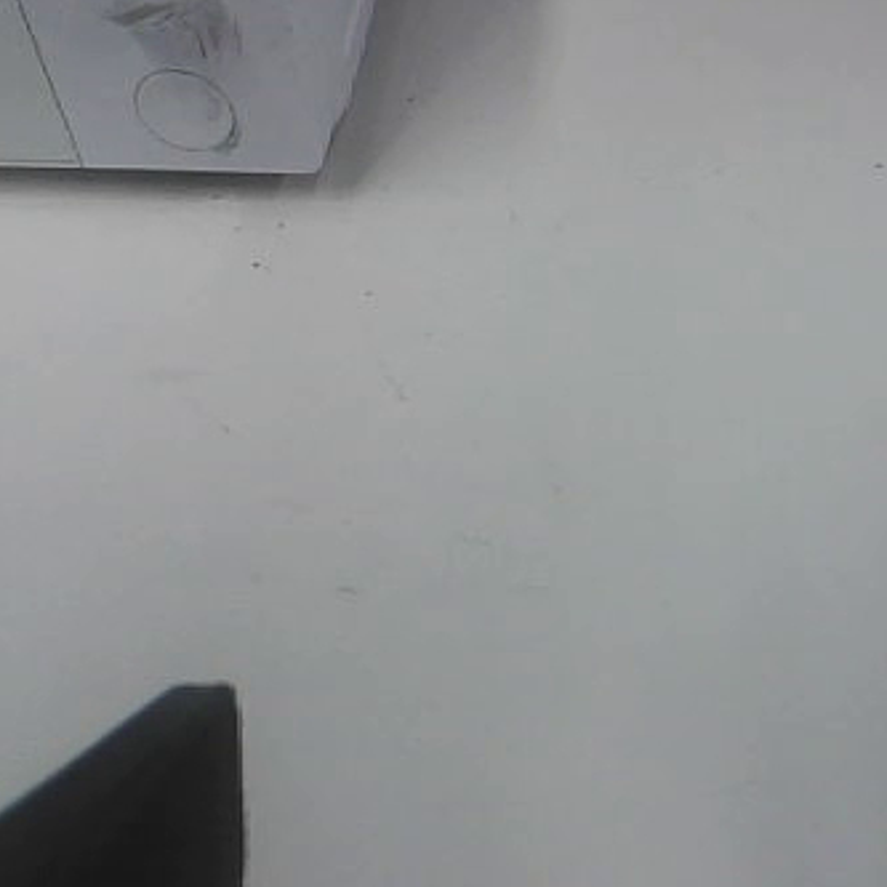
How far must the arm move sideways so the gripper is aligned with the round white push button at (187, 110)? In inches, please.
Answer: 6.2 inches to the left
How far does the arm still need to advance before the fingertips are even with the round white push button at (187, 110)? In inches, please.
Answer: 16.2 inches
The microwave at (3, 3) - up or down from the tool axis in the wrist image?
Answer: up
